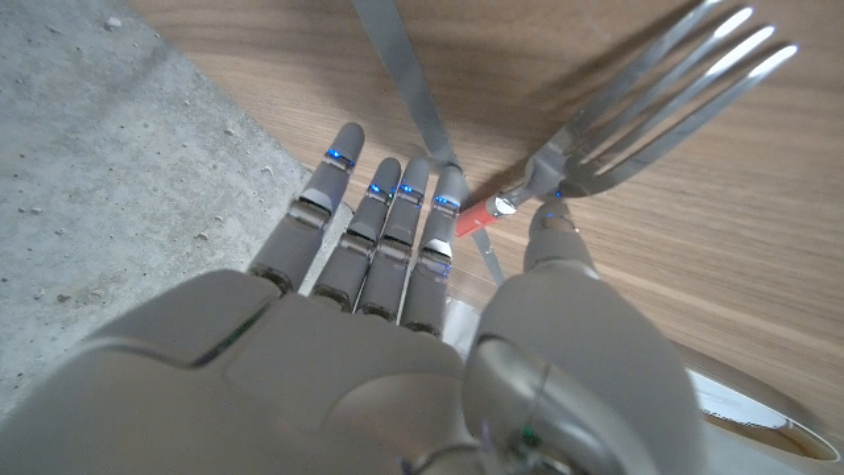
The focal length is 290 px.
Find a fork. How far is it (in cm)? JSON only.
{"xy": [570, 172], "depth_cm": 9.7}
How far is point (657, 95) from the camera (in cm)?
7.6
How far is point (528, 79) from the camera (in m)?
0.096
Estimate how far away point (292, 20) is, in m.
0.130
